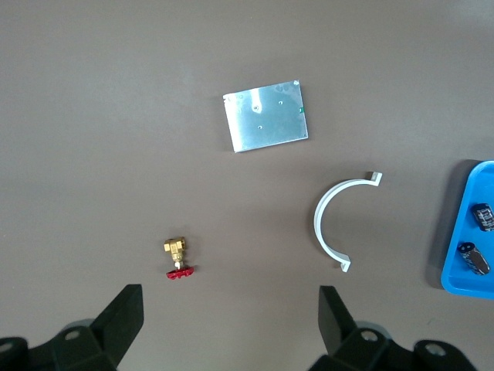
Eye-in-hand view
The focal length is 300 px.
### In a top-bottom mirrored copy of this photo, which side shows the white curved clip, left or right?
Right

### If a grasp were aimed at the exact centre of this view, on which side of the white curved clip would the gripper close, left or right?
Left

